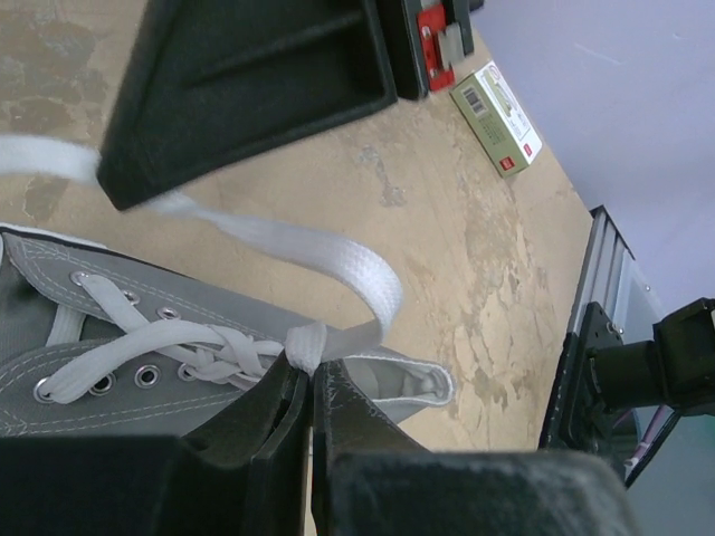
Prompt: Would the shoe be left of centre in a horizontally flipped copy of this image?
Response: No.

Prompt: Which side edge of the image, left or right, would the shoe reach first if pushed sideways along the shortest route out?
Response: Left.

